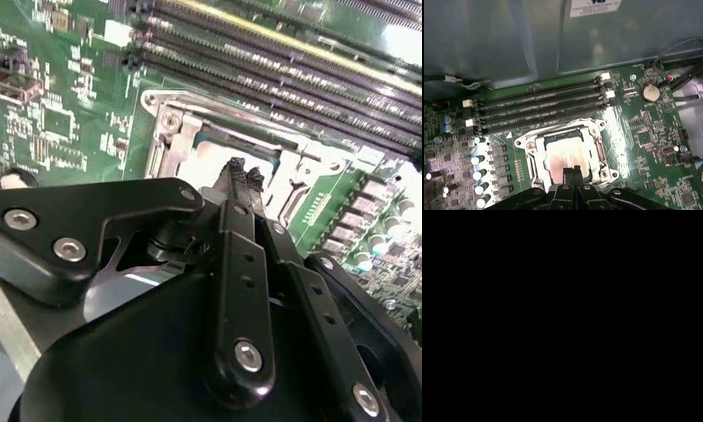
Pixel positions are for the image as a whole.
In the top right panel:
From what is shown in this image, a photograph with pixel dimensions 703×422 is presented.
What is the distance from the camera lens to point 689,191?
191 mm

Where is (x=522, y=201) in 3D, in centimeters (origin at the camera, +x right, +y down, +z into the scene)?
(-2.2, 5.2, 9.5)

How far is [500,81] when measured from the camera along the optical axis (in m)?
0.186

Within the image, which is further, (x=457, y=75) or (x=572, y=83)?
(x=572, y=83)

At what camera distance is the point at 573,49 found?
0.145m

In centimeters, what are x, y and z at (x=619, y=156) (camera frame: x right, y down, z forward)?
(6.4, 5.5, 19.2)

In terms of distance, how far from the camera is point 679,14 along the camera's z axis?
12.9cm

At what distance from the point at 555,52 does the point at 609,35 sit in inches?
1.79

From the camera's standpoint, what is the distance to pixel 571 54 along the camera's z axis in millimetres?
155

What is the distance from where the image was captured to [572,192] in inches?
3.94

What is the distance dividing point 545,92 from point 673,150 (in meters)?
0.153

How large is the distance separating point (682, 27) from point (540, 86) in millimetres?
146

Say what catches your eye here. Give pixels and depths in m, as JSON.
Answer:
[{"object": "cpu cover", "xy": [530, 147], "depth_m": 0.181}]

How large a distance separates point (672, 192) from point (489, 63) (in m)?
0.229

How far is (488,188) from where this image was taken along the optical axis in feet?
0.578

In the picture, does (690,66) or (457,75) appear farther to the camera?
(690,66)

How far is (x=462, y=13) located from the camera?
0.086 meters
